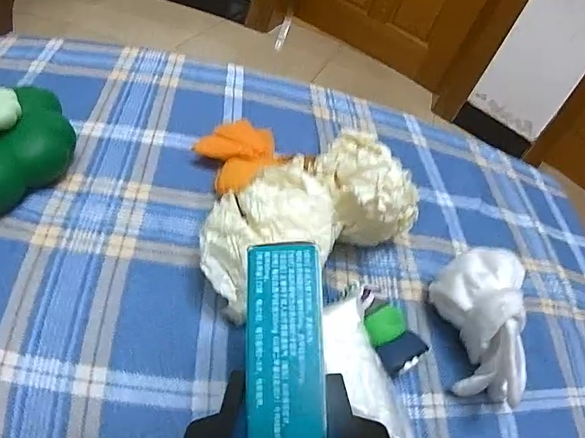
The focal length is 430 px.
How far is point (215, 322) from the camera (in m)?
0.182
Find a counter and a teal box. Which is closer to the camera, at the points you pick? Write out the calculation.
Counter: pixel (19, 315), depth ≈ 15.3 cm
Teal box: pixel (284, 407), depth ≈ 10.0 cm
Comparison: 10.0 < 15.3
Closer to the camera: teal box
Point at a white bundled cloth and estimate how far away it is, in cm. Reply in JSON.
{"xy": [489, 312], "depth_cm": 18.5}
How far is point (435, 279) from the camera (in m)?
0.219
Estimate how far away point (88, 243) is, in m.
0.184
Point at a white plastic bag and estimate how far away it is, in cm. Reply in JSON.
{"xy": [367, 372], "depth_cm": 15.9}
